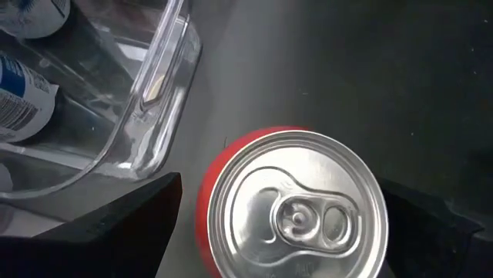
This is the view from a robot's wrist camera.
**Question:** In the left-right direction, how far is the red soda can located at x=296, y=208 from the fingers? Reply in plain English.
**Answer:** Relative to the jaws, the side-to-side position of the red soda can located at x=296, y=208 is 5 millimeters right.

